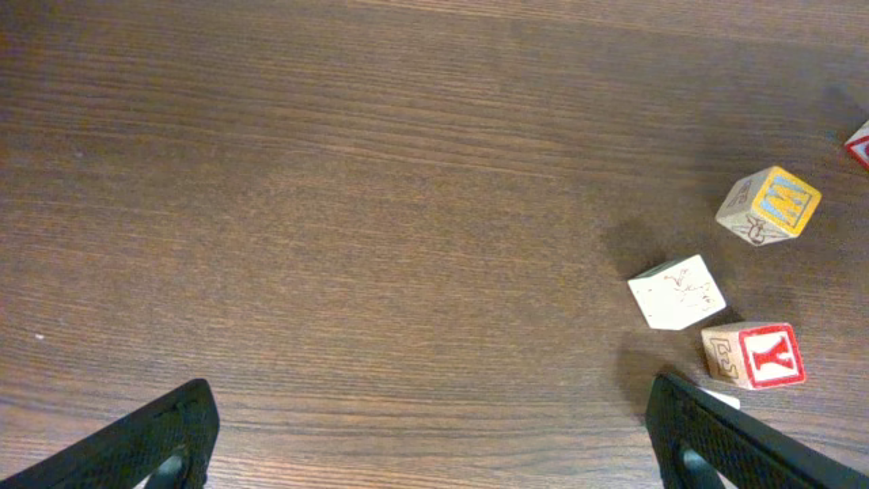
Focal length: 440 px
### I need the approach-axis distance from the fingertips to the yellow block. Answer in centimeters. Number only.
15.6

### Find the left/right offset of the yellow block relative to the tips of the gripper. Answer in centimeters.
right 19.5

